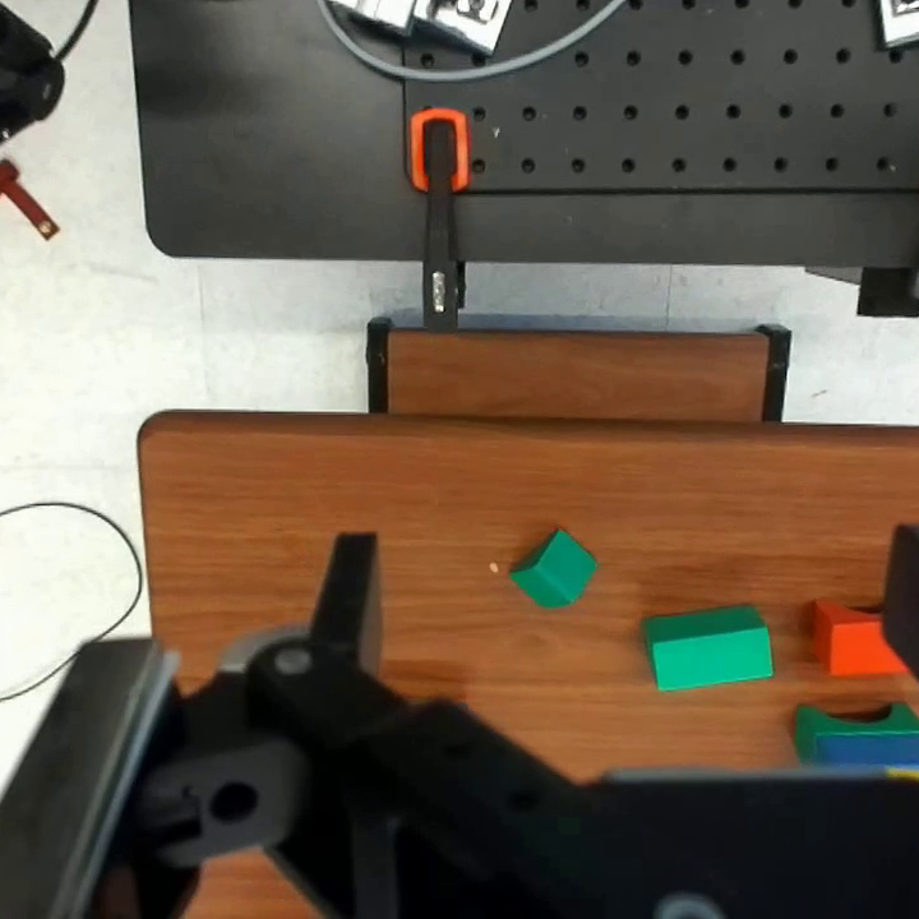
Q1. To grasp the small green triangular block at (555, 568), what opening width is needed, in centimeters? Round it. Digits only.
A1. 4

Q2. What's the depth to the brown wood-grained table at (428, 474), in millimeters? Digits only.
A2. 492

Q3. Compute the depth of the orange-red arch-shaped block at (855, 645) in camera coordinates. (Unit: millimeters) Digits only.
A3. 488

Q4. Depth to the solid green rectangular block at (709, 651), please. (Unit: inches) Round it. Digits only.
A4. 20

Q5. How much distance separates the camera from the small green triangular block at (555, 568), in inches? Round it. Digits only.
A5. 19

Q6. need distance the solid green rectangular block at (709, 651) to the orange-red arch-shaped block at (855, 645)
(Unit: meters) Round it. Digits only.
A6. 0.08

